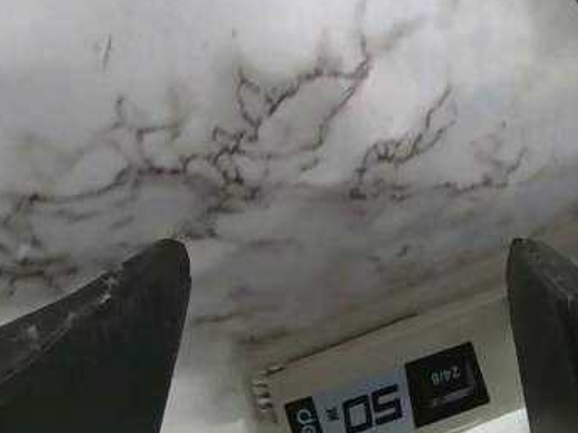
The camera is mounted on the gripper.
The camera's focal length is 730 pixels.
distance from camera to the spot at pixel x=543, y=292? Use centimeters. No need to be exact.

12cm from the camera.

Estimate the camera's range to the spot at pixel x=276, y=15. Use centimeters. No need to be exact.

I'd estimate 15cm.

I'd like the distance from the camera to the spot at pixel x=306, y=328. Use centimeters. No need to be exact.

Depth: 19cm.

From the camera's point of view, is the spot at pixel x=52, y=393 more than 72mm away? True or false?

true

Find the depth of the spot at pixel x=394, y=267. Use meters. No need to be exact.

0.19m or so.

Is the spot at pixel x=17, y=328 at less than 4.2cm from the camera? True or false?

false

